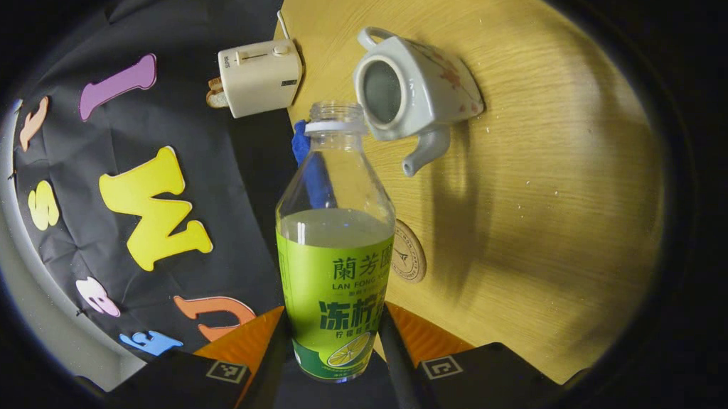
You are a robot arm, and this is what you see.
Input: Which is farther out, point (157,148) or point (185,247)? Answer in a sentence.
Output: Ranking point (157,148) and point (185,247) by depth, the farther comes out as point (185,247).
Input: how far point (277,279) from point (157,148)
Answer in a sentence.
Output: From point (277,279) to point (157,148) it is 53.8 cm.
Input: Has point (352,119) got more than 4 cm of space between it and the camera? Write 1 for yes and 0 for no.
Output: 1
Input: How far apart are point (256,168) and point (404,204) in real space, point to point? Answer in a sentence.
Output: A string stretched from point (256,168) to point (404,204) would measure 40.9 cm.
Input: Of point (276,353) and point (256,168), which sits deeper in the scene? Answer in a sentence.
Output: From the camera's viewpoint, the farther of point (276,353) and point (256,168) is point (256,168).
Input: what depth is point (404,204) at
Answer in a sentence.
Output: The range from the camera to point (404,204) is 25.9 cm.
